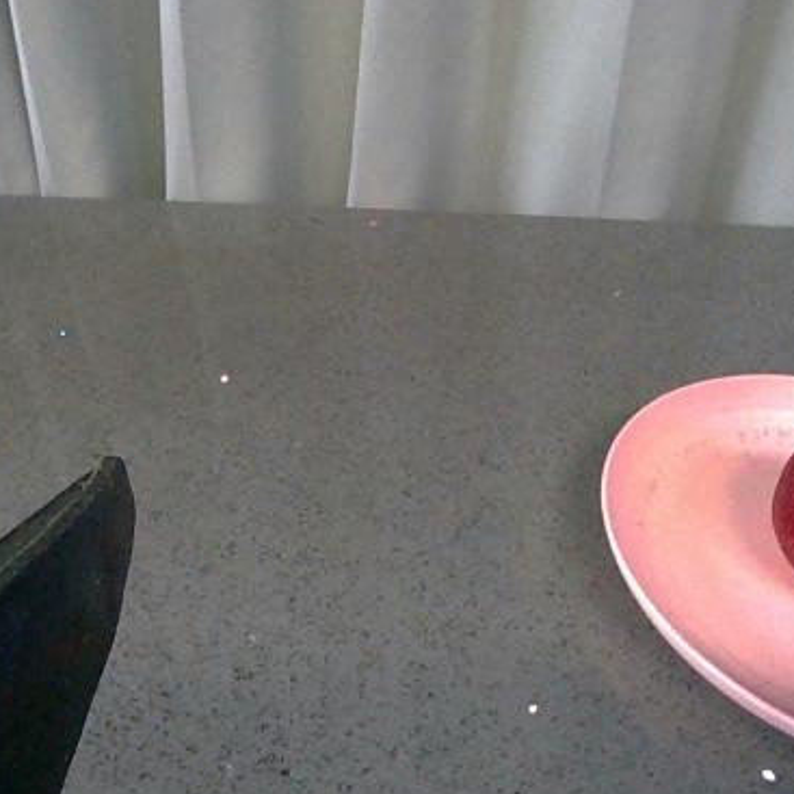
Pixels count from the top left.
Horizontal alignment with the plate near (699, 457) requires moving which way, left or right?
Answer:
Hmm, right.
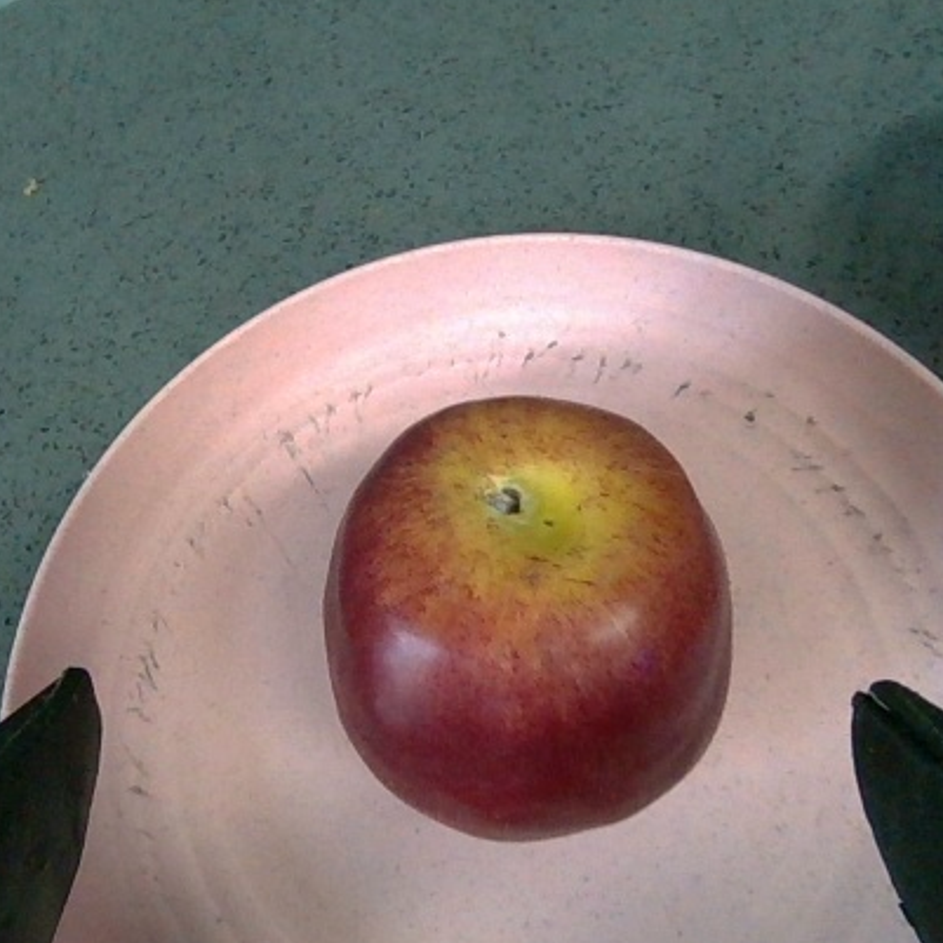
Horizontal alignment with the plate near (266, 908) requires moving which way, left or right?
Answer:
Hmm, left.
